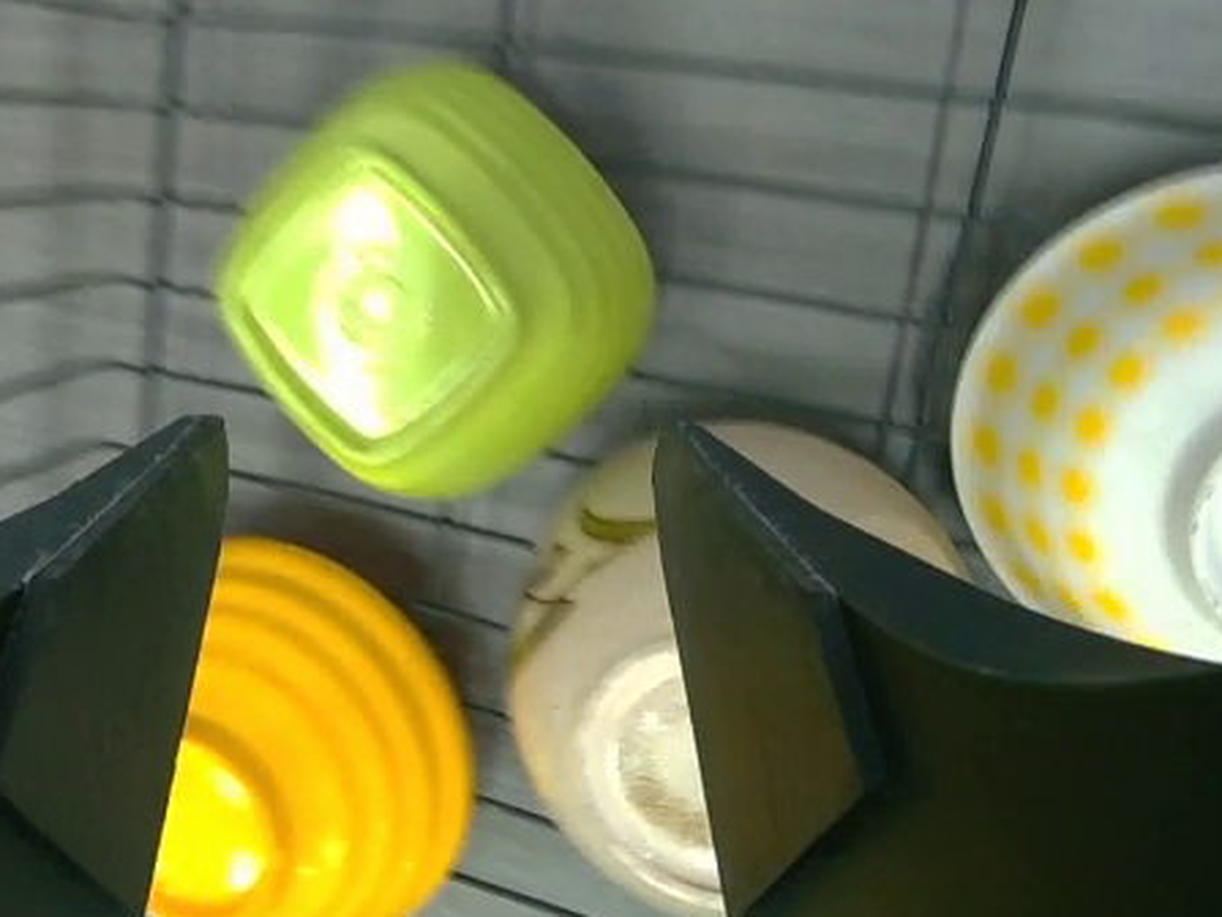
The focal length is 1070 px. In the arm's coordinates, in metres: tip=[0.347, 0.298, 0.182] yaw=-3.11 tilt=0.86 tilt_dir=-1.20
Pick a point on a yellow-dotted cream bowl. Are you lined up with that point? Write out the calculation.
Yellow-dotted cream bowl: pixel (1138, 410)
Spot straight below the gripper: (612, 357)
Offset right in the picture ≈ 0.105 m
Offset up in the picture ≈ -0.003 m
Picture right, in the arm's axes = (cos(yaw), sin(yaw)) = (cos(-3.11), sin(-3.11)) = (-1.000, -0.032)
Picture up, in the arm's axes = (-sin(yaw), cos(yaw)) = (0.032, -1.000)
Move = offset right · picture right + offset up · picture up = 0.105 · (-1.000, -0.032) + (-0.003) · (0.032, -1.000) = (-0.105, 0.000) m
Goal = tip + move = (0.347, 0.298) + (-0.105, 0.000) = (0.242, 0.298) m
Distance to move = √((-0.105)² + 0.000²) = 0.105 m
Lined up (within 0.02 m)? 0.105 ≥ 0.02, so no
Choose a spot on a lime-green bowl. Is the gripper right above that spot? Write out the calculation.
Lime-green bowl: pixel (440, 287)
Spot straight below the gripper: (612, 357)
Offset right in the picture ≈ -0.032 m
Offset up in the picture ≈ 0.016 m
Picture right, in the arm's axes = (cos(yaw), sin(yaw)) = (cos(-3.11), sin(-3.11)) = (-1.000, -0.032)
Picture up, in the arm's axes = (-sin(yaw), cos(yaw)) = (0.032, -1.000)
Move = offset right · picture right + offset up · picture up = -0.032 · (-1.000, -0.032) + 0.016 · (0.032, -1.000) = (0.033, -0.015) m
Goal = tip + move = (0.347, 0.298) + (0.033, -0.015) = (0.380, 0.283) m
Distance to move = √(0.033² + (-0.015)²) = 0.036 m
Lined up (within 0.02 m)? 0.036 ≥ 0.02, so no
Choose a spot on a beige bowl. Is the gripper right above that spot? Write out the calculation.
Beige bowl: pixel (598, 697)
Spot straight below the gripper: (612, 357)
Offset right in the picture ≈ 0.007 m
Offset up in the picture ≈ -0.068 m
Picture right, in the arm's axes = (cos(yaw), sin(yaw)) = (cos(-3.11), sin(-3.11)) = (-1.000, -0.032)
Picture up, in the arm's axes = (-sin(yaw), cos(yaw)) = (0.032, -1.000)
Move = offset right · picture right + offset up · picture up = 0.007 · (-1.000, -0.032) + (-0.068) · (0.032, -1.000) = (-0.009, 0.068) m
Goal = tip + move = (0.347, 0.298) + (-0.009, 0.068) = (0.338, 0.366) m
Distance to move = √((-0.009)² + 0.068²) = 0.069 m
Lined up (within 0.02 m)? 0.069 ≥ 0.02, so no
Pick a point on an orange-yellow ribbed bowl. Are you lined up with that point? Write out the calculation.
Orange-yellow ribbed bowl: pixel (320, 809)
Spot straight below the gripper: (612, 357)
Offset right in the picture ≈ -0.071 m
Offset up in the picture ≈ -0.121 m
Picture right, in the arm's axes = (cos(yaw), sin(yaw)) = (cos(-3.11), sin(-3.11)) = (-1.000, -0.032)
Picture up, in the arm's axes = (-sin(yaw), cos(yaw)) = (0.032, -1.000)
Move = offset right · picture right + offset up · picture up = -0.071 · (-1.000, -0.032) + (-0.121) · (0.032, -1.000) = (0.067, 0.123) m
Goal = tip + move = (0.347, 0.298) + (0.067, 0.123) = (0.414, 0.421) m
Distance to move = √(0.067² + 0.123²) = 0.140 m
Lined up (within 0.02 m)? 0.140 ≥ 0.02, so no
